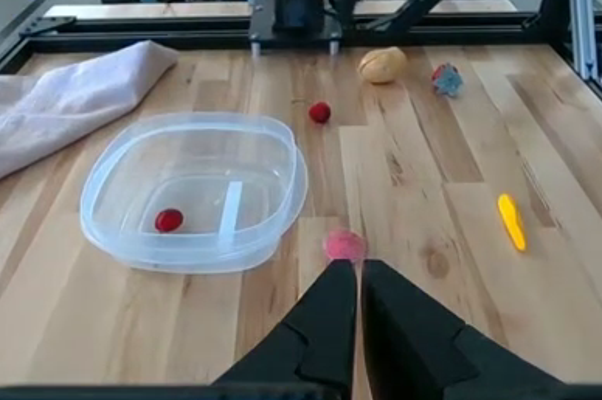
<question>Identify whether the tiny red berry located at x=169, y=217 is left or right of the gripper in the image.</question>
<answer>Left</answer>
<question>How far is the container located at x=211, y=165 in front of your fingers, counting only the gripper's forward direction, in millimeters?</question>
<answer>381 mm</answer>
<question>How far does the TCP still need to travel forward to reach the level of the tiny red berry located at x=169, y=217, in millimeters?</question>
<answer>297 mm</answer>
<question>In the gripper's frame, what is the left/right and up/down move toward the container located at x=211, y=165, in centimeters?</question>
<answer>Left 11.8 cm and down 8.3 cm</answer>
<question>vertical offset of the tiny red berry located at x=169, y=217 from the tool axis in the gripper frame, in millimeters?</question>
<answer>Down 105 mm</answer>
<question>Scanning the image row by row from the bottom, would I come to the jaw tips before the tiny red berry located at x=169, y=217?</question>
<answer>Yes</answer>
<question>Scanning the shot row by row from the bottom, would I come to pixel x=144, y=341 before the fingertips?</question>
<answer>Yes</answer>
